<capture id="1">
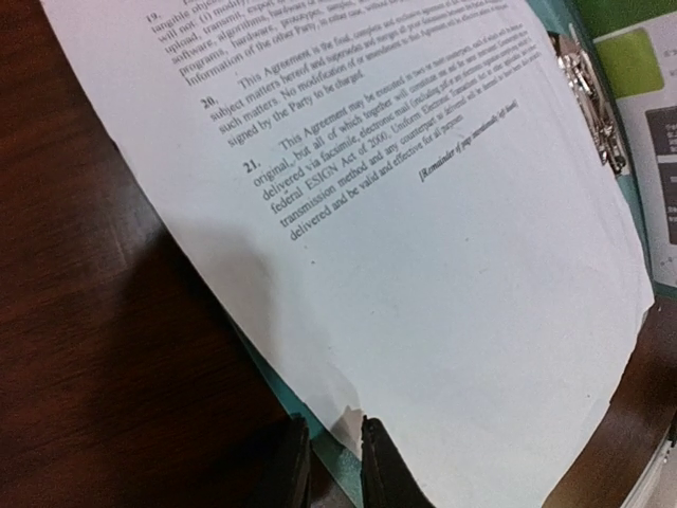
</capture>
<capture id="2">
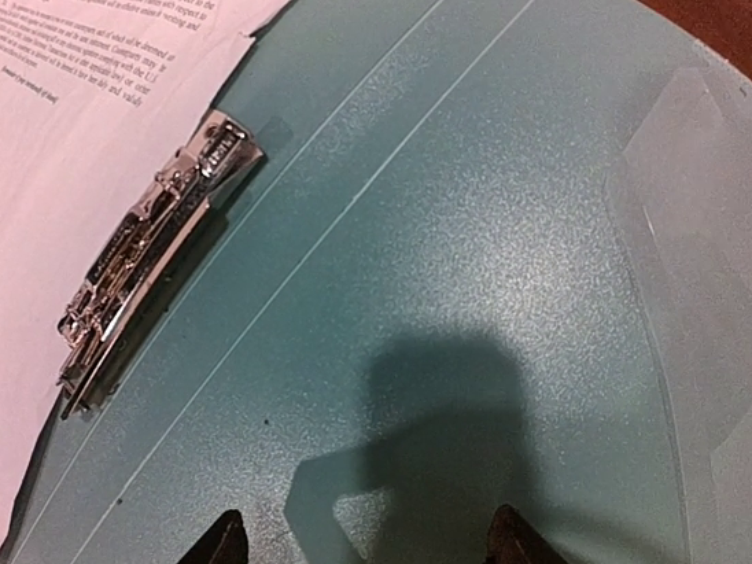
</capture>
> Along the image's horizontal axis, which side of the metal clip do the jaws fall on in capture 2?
Right.
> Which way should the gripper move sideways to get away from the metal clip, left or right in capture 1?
Left.
